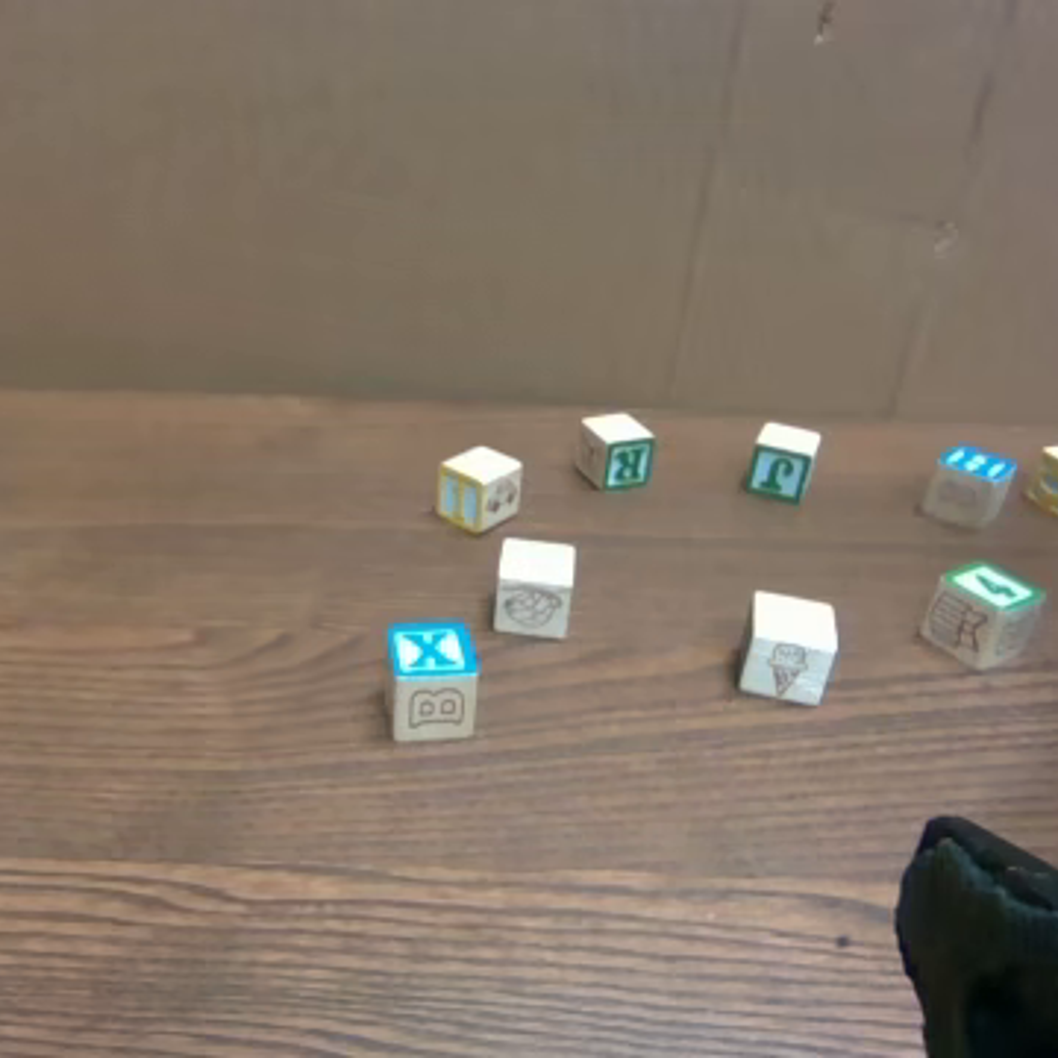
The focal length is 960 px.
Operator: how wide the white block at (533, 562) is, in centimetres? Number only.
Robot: 3.0
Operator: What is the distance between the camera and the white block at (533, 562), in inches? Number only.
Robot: 15.7
